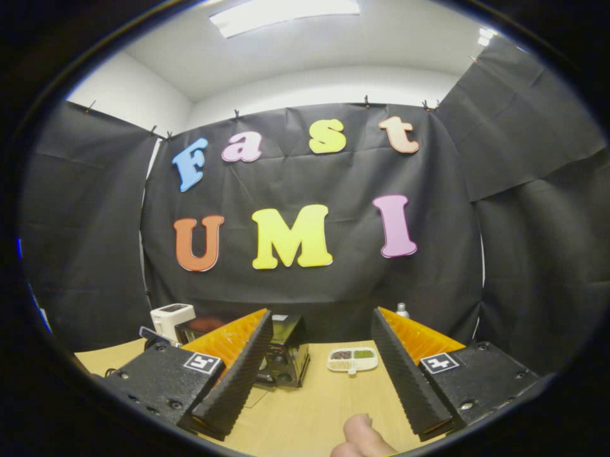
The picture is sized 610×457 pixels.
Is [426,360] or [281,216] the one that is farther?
[281,216]

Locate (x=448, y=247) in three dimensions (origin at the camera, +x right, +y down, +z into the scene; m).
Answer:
(0.616, 0.089, 0.723)

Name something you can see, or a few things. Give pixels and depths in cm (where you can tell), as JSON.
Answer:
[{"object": "oven", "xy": [284, 358], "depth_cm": 36.9}, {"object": "toaster", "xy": [171, 317], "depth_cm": 61.9}, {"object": "divided dish", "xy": [352, 359], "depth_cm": 49.9}, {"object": "table", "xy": [319, 406]}]

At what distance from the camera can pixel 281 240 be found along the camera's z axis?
893mm

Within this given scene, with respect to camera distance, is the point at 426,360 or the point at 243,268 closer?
the point at 426,360

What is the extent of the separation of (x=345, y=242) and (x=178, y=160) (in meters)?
1.062

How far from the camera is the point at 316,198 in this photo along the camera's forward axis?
0.907m

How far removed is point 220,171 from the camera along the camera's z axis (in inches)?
38.16

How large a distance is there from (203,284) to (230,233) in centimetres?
30.5

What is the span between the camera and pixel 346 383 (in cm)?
38.0

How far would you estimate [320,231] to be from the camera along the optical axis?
875mm

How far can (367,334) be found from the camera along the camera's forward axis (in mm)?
739

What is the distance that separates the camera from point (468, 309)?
2.086 ft

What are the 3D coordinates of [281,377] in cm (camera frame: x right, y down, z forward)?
(-6.6, 40.1, 36.2)

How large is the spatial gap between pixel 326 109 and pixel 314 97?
37.9cm

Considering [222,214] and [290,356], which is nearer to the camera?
[290,356]

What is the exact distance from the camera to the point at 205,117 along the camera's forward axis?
55.18 inches

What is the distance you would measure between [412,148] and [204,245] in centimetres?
114.7
